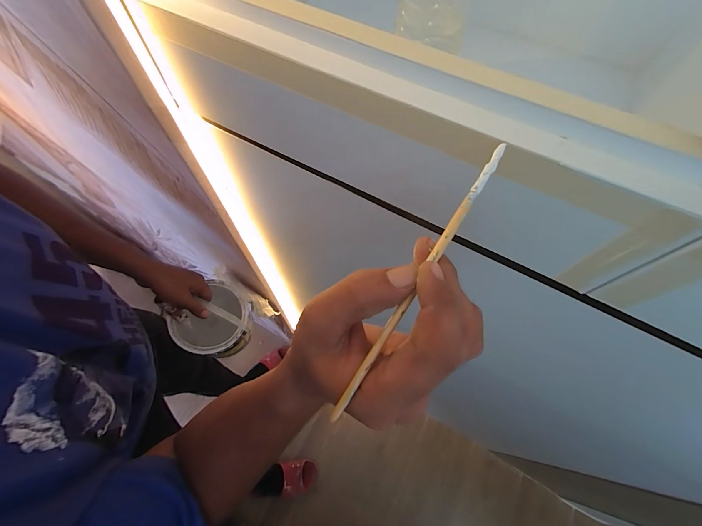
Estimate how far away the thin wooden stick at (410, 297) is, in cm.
16.2
